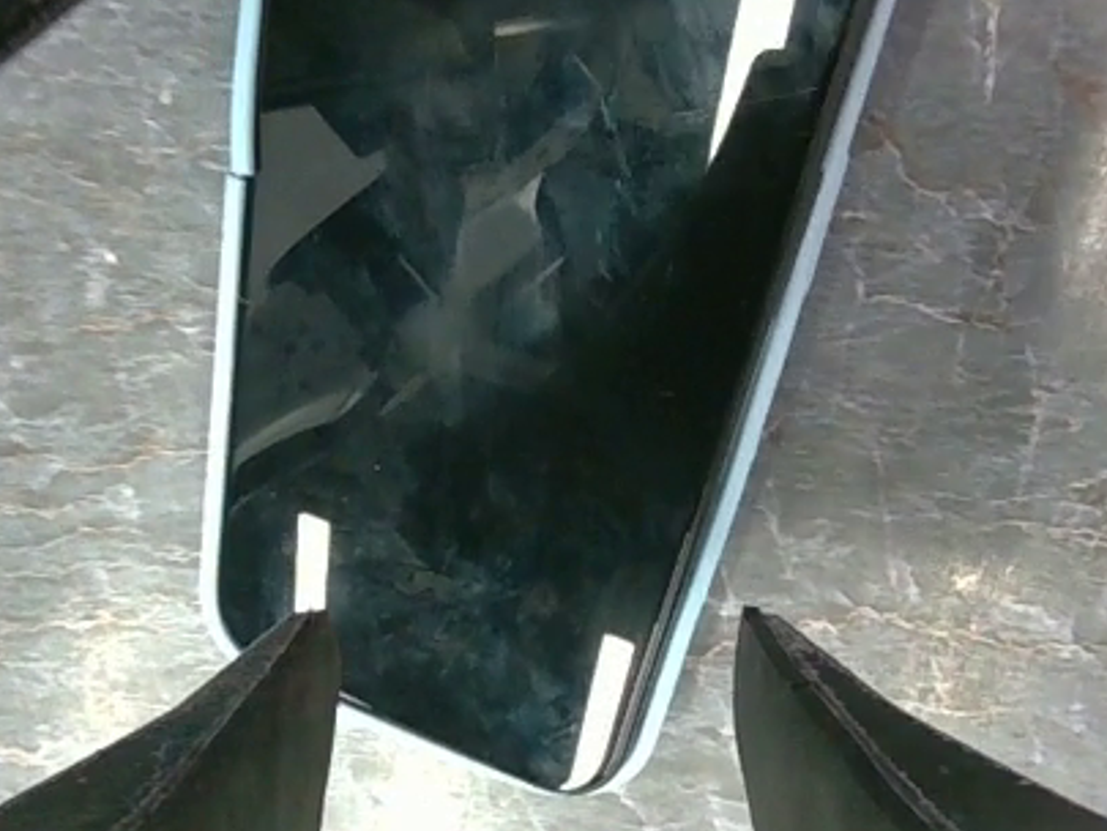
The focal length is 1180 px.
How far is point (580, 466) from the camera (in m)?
0.167
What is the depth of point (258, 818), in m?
0.108
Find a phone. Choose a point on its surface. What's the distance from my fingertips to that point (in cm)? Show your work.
Where the fingertips would meet: pixel (533, 642), depth: about 14.9 cm
Phone: pixel (567, 28), depth: about 14.3 cm
Ahead = object depth - fingertip depth = 14.3 - 14.9 = -0.6 cm
Right of the fingertips: about 0.4 cm
Down from the fingertips: about -7.5 cm
Straight-line distance = sqrt(ahead^2 + right^2 + down^2) = sqrt((-0.6)^2 + 0.4^2 + (-7.5)^2) = 7.5 cm
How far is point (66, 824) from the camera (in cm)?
8.3
